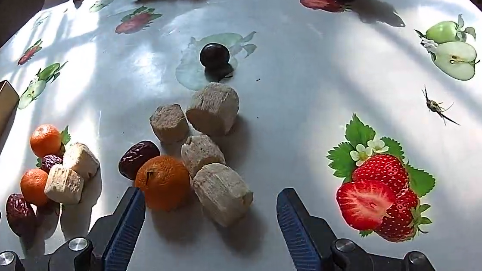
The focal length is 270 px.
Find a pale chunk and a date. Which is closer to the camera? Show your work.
Pale chunk: pixel (222, 193), depth ≈ 14.0 cm
Date: pixel (138, 158), depth ≈ 17.7 cm
Compare the depths: 14.0 < 17.7
Closer: pale chunk
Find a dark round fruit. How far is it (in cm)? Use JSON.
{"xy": [214, 54], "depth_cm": 23.4}
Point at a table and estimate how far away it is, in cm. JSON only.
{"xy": [300, 66], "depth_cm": 22.2}
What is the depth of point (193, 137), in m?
0.171
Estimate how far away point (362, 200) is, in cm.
13.7
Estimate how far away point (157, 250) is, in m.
0.151
